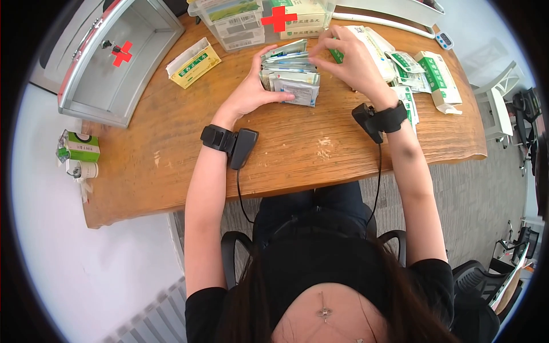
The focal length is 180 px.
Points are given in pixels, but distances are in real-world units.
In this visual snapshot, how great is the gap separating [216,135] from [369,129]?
229mm

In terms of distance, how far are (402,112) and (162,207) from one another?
19.87 inches

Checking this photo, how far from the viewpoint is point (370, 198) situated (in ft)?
3.29

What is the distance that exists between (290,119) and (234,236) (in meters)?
0.37

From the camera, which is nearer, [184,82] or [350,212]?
[184,82]

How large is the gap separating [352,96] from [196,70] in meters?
0.33

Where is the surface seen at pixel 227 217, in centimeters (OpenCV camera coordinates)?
(-35.3, 26.8, 107.6)

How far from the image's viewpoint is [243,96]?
243 millimetres

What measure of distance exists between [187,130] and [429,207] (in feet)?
1.57

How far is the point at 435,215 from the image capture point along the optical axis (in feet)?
0.65

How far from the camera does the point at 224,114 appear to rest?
0.24 metres

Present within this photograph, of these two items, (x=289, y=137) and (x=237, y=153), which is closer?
(x=237, y=153)

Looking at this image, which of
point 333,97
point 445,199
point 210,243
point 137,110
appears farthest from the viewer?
point 445,199

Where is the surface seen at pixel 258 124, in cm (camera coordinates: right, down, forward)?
(-4.3, -9.5, 31.3)

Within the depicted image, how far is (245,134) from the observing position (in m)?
0.27

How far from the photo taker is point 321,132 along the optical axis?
305 mm

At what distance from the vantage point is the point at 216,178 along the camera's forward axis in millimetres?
275

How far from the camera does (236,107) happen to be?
9.59 inches

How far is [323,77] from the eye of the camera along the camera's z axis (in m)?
0.30

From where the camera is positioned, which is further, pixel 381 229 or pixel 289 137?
pixel 381 229

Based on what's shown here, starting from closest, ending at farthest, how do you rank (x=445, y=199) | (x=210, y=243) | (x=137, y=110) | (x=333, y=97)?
1. (x=210, y=243)
2. (x=333, y=97)
3. (x=137, y=110)
4. (x=445, y=199)

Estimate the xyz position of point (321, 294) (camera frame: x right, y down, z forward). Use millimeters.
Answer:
(44, 130, 156)

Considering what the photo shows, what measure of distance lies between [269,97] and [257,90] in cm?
2.2
